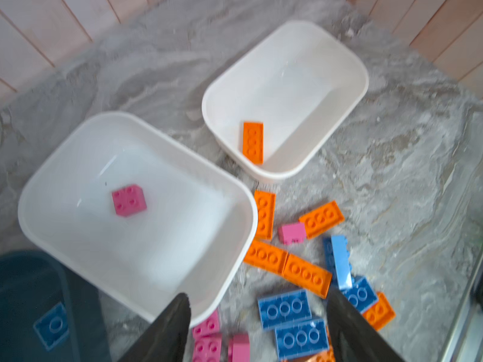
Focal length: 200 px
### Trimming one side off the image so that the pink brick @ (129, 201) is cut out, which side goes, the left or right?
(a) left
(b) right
(a)

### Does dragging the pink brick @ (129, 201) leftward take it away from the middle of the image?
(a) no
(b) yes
(b)

